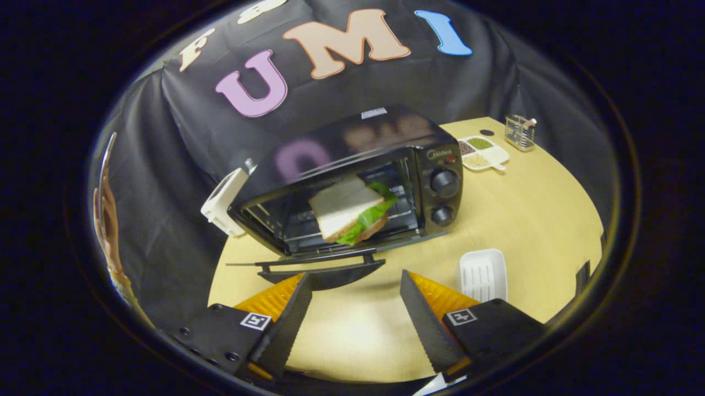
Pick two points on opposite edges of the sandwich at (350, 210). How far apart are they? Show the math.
Physical size ~ 12.0 cm
Opposite edges: (319, 227), (390, 190)
Apparent size = sqrt((390 - 319)**2 + (227 - 190)**2) = 80 px
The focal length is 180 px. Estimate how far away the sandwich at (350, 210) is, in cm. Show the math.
Depth = focal length * physical size / apparent size = 180 * 12.0 / 80 = 27.0 cm
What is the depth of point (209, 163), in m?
0.663
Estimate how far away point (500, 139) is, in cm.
42.3
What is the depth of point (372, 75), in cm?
45.7
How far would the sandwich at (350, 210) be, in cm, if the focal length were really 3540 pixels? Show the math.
Depth = focal length * physical size / apparent size = 3540 * 12.0 / 80 = 531.0 cm
